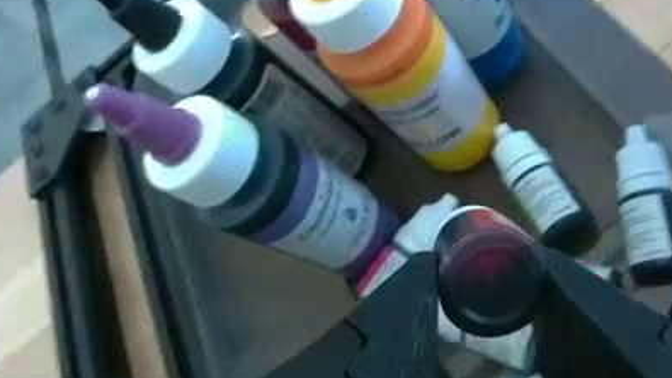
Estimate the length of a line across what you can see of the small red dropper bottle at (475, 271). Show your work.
True size ≈ 1.7 cm
Opposite edges: (437, 273), (541, 269)
Size in pixels = √((541 − 437)² + (273 − 269)²) = 104 px
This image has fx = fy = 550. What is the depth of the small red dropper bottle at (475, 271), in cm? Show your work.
Depth = focal length × true size ÷ size in pixels = 550 × 1.7 ÷ 104 = 9.0 cm
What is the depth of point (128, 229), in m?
0.291
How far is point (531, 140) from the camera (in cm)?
19.4
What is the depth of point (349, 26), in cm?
14.4
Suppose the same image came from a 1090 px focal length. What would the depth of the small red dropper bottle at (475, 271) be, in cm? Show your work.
Depth = focal length × true size ÷ size in pixels = 1090 × 1.7 ÷ 104 = 17.8 cm
